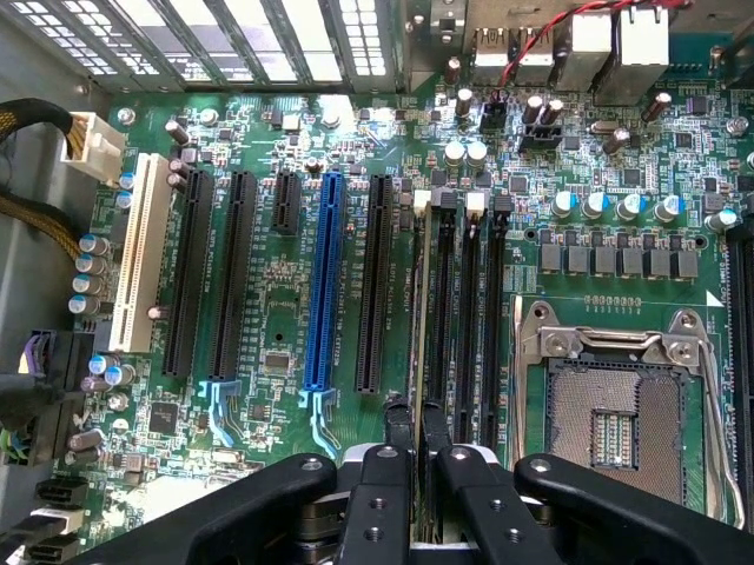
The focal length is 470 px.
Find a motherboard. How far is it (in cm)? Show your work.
Pixel: (351, 253)
Endpoints: (78, 319), (730, 294)
Apparent size = sqrt((730 - 78)^2 + (319 - 294)^2) = 652 px
True size: about 27.5 cm
Distance from the camera = focal length * true size / apparent size = 470 * 27.5 / 652 = 19.8 cm
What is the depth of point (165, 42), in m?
0.187
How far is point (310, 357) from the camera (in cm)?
18.5
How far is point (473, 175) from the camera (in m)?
0.199
